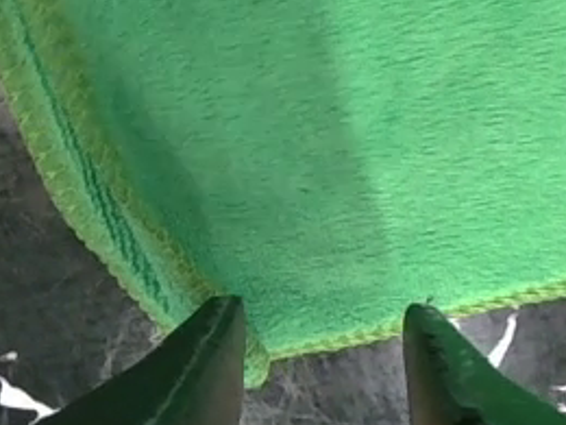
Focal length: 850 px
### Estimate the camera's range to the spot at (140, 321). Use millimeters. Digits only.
174

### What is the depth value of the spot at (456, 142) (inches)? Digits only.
6.0

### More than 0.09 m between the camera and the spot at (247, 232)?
yes

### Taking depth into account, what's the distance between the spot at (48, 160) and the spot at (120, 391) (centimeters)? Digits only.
5.7

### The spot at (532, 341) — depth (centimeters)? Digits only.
19.4

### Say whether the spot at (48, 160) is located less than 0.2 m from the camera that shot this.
yes

